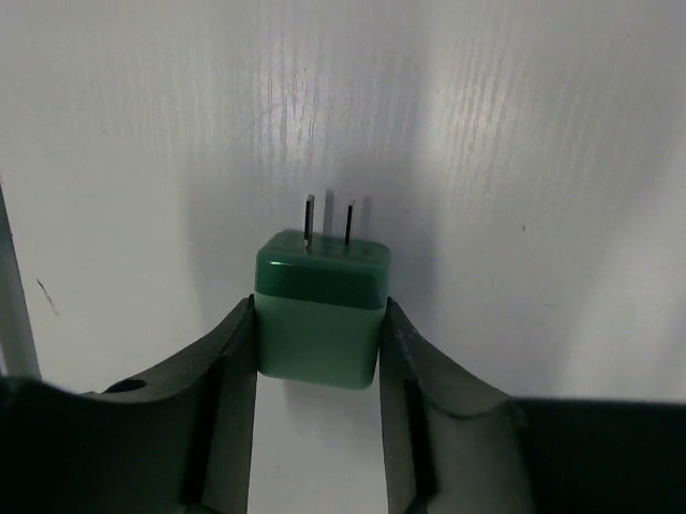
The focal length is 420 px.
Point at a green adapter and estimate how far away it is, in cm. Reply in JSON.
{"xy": [319, 284], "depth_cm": 12.1}
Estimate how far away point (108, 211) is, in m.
0.155
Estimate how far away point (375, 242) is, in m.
0.145
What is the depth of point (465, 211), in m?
0.138
